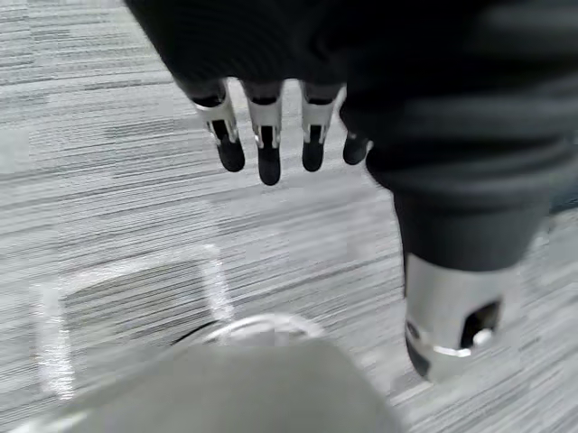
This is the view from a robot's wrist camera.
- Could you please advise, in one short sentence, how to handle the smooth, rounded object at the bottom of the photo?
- Approach it slowly and grip it gently around its sides, as its smooth surface may be slippery.
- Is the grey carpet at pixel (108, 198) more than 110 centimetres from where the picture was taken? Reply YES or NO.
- NO
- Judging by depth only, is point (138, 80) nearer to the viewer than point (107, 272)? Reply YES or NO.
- NO
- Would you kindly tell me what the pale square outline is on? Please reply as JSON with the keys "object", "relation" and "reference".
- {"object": "pale square outline", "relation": "on", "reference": "grey streaked surface"}
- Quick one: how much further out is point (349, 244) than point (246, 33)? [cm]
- 57.6 centimetres
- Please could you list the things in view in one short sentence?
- There is a black robotic hand with silver finger segments, a smooth pale grey rounded object, and a whitish square outline on a grey streaked surface.
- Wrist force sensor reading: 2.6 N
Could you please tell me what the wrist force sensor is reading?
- It reads 2.6 N.
